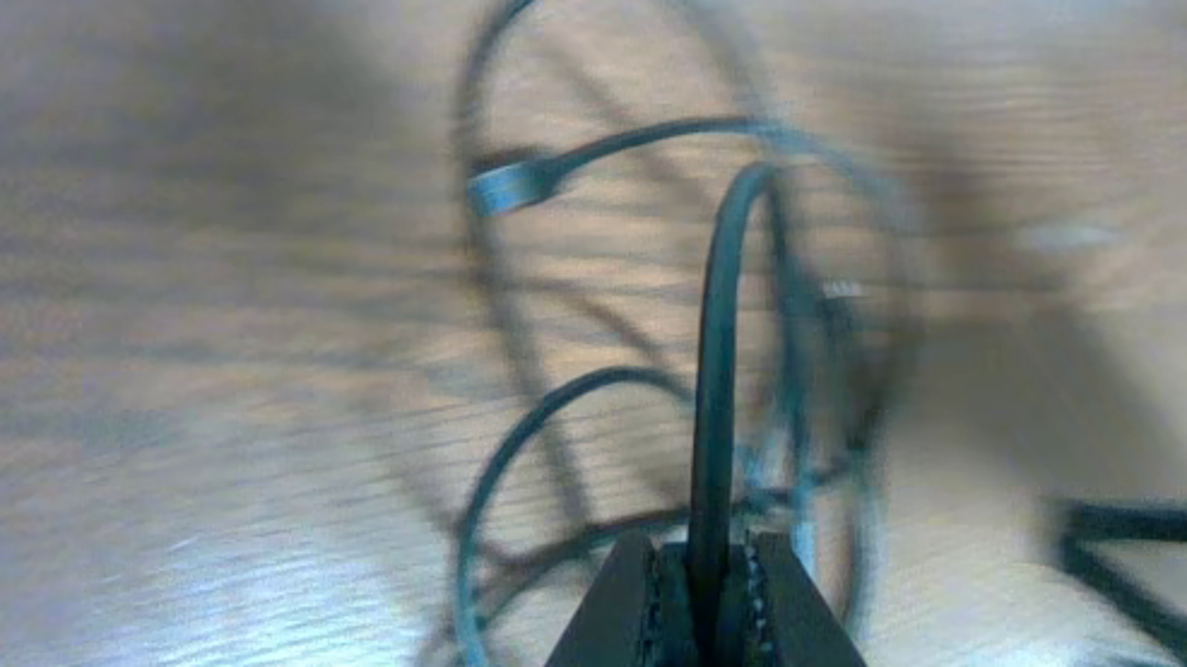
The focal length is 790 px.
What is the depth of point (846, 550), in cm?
30.3
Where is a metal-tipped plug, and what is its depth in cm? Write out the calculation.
Pixel: (514, 181)
Opposite edges: (467, 191), (556, 168)
Apparent size = √((556 - 467)² + (191 - 168)²) = 92 px
Actual size ≈ 3.0 cm
Depth = focal length × actual size / apparent size = 790 × 3.0 / 92 = 25.8 cm
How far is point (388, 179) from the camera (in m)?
0.230
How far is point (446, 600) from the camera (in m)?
0.219
